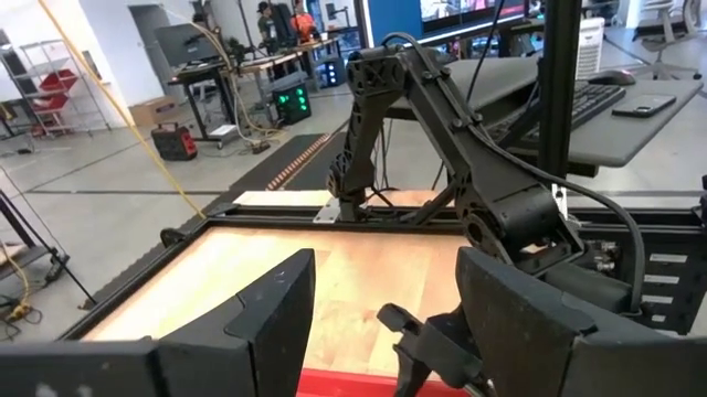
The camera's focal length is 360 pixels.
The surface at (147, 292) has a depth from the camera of 2.2 feet.
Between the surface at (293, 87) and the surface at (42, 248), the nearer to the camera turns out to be the surface at (42, 248).
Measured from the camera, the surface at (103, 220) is 10.4 feet away.
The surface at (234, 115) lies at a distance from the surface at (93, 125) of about 9.1 feet.
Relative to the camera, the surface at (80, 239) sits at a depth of 9.5 feet.
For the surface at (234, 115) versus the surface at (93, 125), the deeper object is the surface at (93, 125).
